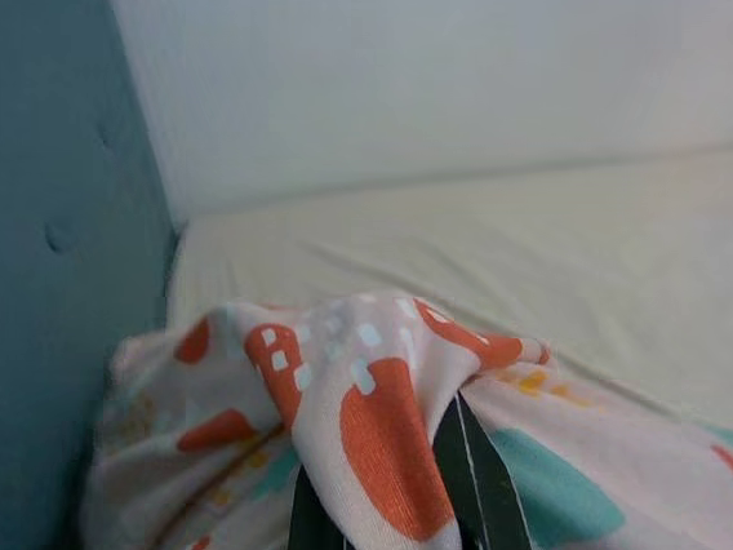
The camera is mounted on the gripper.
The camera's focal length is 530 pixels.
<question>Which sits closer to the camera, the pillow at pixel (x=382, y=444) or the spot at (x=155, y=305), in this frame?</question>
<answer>the pillow at pixel (x=382, y=444)</answer>
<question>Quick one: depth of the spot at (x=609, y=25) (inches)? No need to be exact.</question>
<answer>34 in</answer>
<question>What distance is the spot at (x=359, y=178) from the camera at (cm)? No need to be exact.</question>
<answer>93 cm</answer>
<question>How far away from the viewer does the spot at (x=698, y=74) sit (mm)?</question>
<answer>937 mm</answer>
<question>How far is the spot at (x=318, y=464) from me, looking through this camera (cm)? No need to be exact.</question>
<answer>7 cm</answer>
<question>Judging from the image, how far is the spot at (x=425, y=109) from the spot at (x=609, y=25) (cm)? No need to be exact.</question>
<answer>33 cm</answer>
